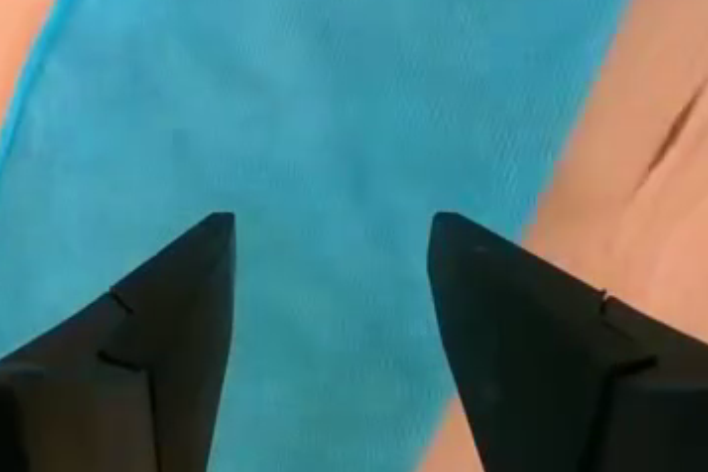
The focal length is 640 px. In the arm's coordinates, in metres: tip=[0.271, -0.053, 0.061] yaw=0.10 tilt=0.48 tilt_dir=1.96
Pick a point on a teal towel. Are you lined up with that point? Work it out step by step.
Teal towel: pixel (322, 46)
Where the gripper would land: (347, 239)
Gap right in the picture ≈ -0.006 m
Gap up in the picture ≈ 0.054 m
Picture right, in the arm's axes = (cos(yaw), sin(yaw)) = (cos(0.10), sin(0.10)) = (0.995, 0.100)
Picture up, in the arm's axes = (-sin(yaw), cos(yaw)) = (-0.100, 0.995)
Move = gap right * picture right + gap up * picture up = -0.006 * (0.995, 0.100) + 0.054 * (-0.100, 0.995) = (-0.011, 0.053) m
Target = tip + move = (0.271, -0.053) + (-0.011, 0.053) = (0.260, 0.000) m
Length of the move = sqrt((-0.011)^2 + 0.053^2) = 0.054 m
Lined up (within 0.02 m)? 0.054 >= 0.02, so no
